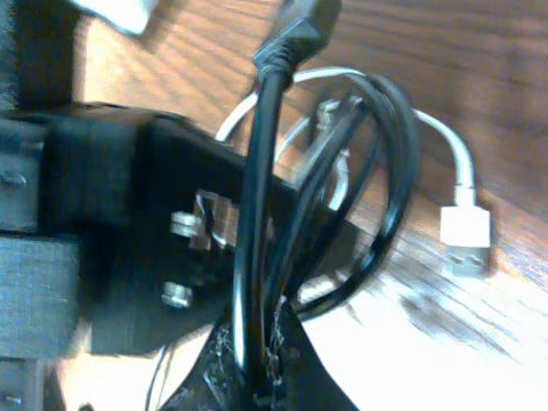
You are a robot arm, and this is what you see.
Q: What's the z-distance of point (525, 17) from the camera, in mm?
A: 140 mm
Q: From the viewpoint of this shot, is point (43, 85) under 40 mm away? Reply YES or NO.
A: NO
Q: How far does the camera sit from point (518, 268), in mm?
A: 136 mm
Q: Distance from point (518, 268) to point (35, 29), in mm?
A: 165 mm
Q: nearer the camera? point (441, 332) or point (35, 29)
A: point (35, 29)
